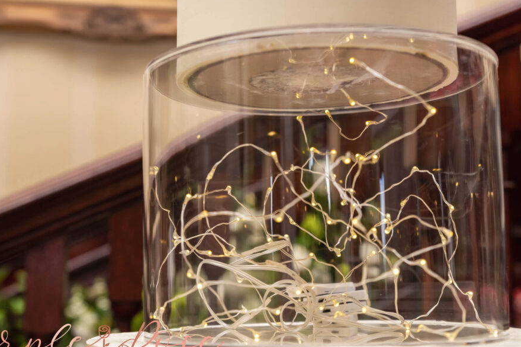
From where this photo was taken, how far away is the fairy light string? Give it in inches. Leave out the unit. 21.3
I want to know how far the rim of glass cylinder at 323,29 is from the camera. Give it in inches. Leave out the unit. 19.4
Please tell me the depth of the glass cylinder at 325,189 as seen from the camera. Give it in inches. Leave out the unit. 22.3
which of the spot at pixel 493,136 and the spot at pixel 126,170 does the camera see from farther away spot at pixel 126,170
what's the real distance the rim of glass cylinder at 323,29 to the glass cylinder at 325,189
Give it in inches. Leave out the unit. 4.7
